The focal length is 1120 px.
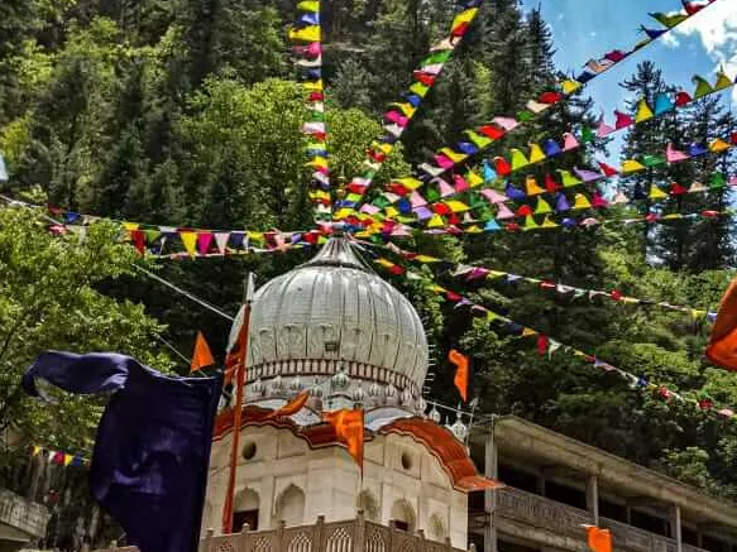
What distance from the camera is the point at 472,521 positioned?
101ft

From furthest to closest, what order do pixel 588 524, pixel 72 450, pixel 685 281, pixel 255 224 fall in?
pixel 685 281 > pixel 255 224 > pixel 588 524 > pixel 72 450

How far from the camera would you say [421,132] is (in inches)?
2146

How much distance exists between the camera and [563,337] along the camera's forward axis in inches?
1749

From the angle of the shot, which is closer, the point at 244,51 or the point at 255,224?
the point at 255,224

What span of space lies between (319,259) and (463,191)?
9.34m

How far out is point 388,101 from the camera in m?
60.7

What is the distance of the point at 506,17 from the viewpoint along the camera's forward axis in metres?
65.1

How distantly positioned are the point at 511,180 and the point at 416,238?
548 centimetres

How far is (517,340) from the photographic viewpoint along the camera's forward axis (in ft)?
146

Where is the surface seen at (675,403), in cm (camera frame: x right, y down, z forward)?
(1207, 501, 4346)

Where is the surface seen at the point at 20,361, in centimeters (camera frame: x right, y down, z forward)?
(-600, 149, 1966)

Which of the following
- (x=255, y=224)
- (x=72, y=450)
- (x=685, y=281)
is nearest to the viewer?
(x=72, y=450)

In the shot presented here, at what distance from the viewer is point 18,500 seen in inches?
1218

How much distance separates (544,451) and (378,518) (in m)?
13.4

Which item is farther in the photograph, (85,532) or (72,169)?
(72,169)

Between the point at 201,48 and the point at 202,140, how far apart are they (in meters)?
10.2

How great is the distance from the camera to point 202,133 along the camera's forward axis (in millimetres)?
52373

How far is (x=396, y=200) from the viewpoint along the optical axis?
18800 millimetres

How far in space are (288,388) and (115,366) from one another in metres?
12.6

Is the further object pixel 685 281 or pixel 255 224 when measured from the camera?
pixel 685 281

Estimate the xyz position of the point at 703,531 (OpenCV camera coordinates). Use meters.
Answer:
(12.98, 9.89, 42.73)

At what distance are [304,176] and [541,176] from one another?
15150 millimetres
